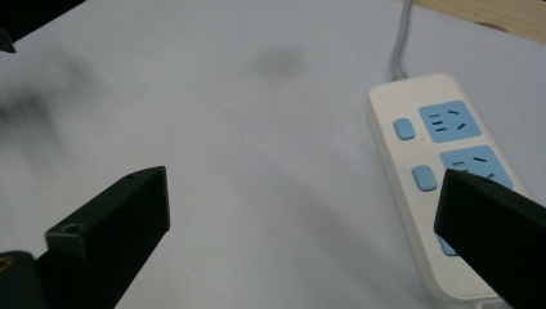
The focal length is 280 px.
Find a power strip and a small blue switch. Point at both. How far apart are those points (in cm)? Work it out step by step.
Power strip: at (433, 138), depth ~ 20.3 cm
Small blue switch: at (424, 175), depth ~ 19.0 cm
Gap across the image ~ 3.0 cm
Depth gap = 20.3 - 19.0 = 1.3 cm
Straight-line distance = sqrt(gap across the image**2 + depth gap**2) = sqrt(3.0**2 + 1.3**2) = 3.3 cm
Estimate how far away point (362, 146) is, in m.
0.243
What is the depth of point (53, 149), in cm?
32.2
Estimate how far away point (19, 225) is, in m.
0.278
